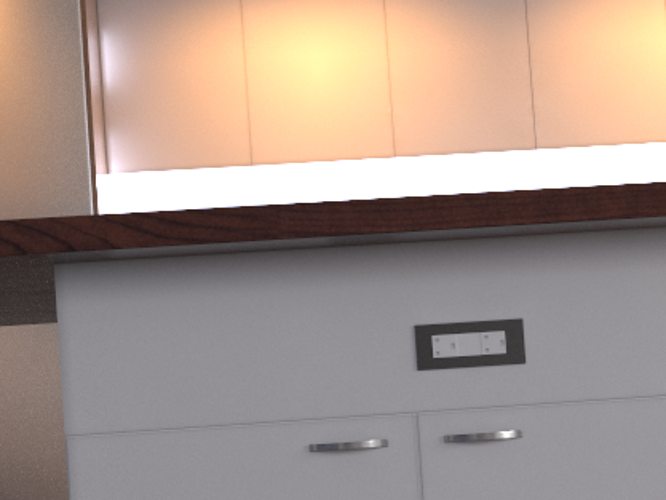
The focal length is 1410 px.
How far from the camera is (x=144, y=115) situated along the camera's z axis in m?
4.80

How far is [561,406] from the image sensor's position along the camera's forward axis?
82.9 inches

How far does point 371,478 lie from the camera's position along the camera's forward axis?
6.78 feet

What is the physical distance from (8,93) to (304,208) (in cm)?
238

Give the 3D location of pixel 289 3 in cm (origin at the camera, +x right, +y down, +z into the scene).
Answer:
(-15, -83, 489)

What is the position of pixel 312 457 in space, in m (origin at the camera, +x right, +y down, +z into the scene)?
(-0.03, 0.31, 2.06)

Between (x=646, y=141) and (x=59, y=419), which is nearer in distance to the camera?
(x=59, y=419)

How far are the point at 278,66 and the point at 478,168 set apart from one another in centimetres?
82

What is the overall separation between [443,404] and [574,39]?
310cm

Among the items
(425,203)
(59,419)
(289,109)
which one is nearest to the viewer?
(425,203)

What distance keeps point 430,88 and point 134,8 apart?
1.03m

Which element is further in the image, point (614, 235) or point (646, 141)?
point (646, 141)

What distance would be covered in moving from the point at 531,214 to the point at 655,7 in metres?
3.20

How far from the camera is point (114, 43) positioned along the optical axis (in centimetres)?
482

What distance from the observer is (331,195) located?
199 inches

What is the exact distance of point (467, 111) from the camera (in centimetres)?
490

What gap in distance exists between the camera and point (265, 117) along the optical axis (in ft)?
15.9

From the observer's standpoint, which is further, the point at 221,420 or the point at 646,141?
the point at 646,141

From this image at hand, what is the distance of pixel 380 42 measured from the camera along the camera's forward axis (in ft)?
16.1

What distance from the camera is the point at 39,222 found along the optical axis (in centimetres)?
195

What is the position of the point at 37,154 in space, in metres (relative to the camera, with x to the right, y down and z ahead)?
(-0.86, -0.28, 4.15)

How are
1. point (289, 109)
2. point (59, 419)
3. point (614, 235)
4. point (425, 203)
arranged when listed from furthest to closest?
point (289, 109) > point (59, 419) > point (614, 235) > point (425, 203)

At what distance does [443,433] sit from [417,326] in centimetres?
16
